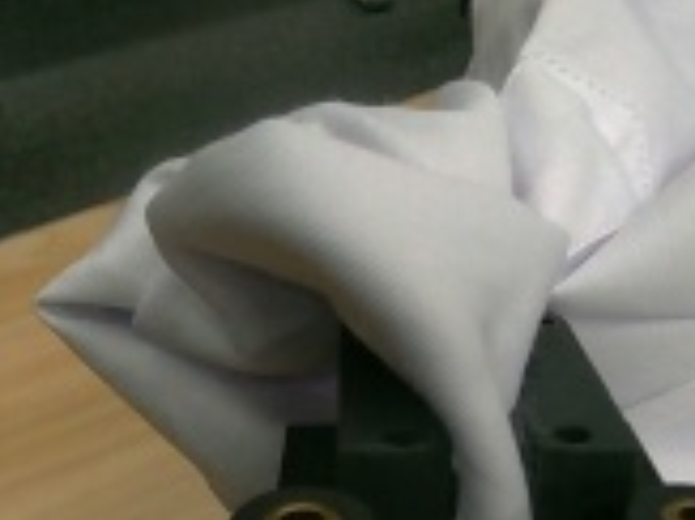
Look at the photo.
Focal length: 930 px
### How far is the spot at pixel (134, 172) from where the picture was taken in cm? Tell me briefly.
Close to 139 centimeters.

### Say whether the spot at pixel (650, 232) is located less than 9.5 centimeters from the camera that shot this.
No

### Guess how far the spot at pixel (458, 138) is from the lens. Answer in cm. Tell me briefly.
Around 12 centimeters.

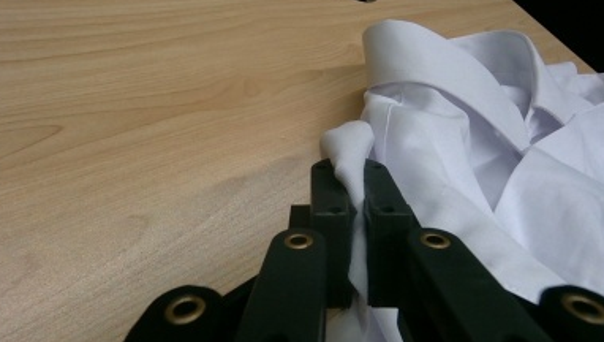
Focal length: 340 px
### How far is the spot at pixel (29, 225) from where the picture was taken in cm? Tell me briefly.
Close to 15 centimeters.

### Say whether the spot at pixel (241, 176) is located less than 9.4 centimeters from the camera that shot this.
No

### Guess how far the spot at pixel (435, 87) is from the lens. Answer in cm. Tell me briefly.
Around 19 centimeters.

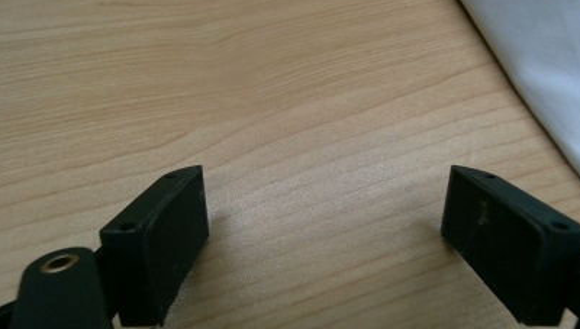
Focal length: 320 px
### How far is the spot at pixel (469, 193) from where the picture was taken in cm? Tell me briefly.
Close to 8 centimeters.

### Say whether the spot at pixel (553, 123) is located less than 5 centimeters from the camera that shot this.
No

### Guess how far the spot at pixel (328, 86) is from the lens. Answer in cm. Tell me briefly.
Around 13 centimeters.

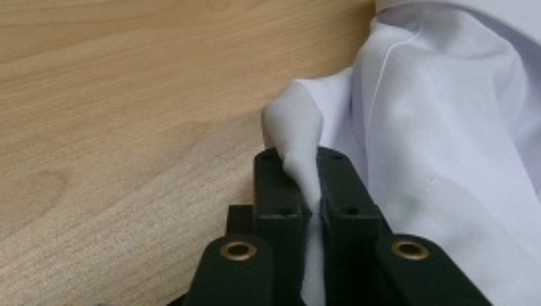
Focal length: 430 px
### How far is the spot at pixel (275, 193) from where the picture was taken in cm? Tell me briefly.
Close to 9 centimeters.

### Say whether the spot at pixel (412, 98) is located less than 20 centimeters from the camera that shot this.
Yes

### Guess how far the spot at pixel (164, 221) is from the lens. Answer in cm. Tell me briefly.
Around 13 centimeters.

